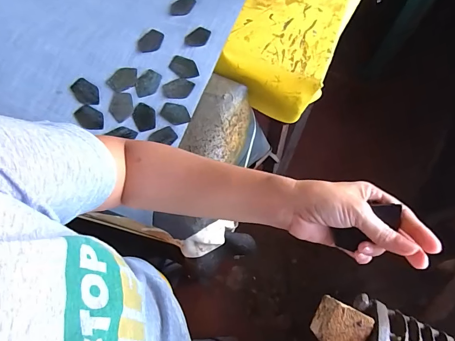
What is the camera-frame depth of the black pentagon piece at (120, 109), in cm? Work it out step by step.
Opposite edges: (120, 92), (120, 123)
True span across the line of sight ≈ 5.4 cm
Span in the image = 123 - 92 = 31 px
Focal length ≈ 320 px
Depth = focal length * true span / span in the image = 320 * 5.4 / 31 = 55.7 cm
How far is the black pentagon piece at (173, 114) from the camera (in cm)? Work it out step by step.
Opposite edges: (160, 115), (190, 115)
True span across the line of sight ≈ 5.2 cm
Span in the image = 190 - 160 = 30 px
Depth = focal length * true span / span in the image = 320 * 5.2 / 30 = 55.5 cm
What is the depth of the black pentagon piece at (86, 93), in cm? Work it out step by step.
Opposite edges: (70, 90), (98, 90)
True span across the line of sight ≈ 4.9 cm
Span in the image = 98 - 70 = 28 px
Depth = focal length * true span / span in the image = 320 * 4.9 / 28 = 56.0 cm
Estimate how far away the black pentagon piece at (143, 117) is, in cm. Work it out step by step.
Opposite edges: (142, 102), (142, 132)
True span across the line of sight ≈ 5.1 cm
Span in the image = 132 - 102 = 30 px
Depth = focal length * true span / span in the image = 320 * 5.1 / 30 = 54.4 cm
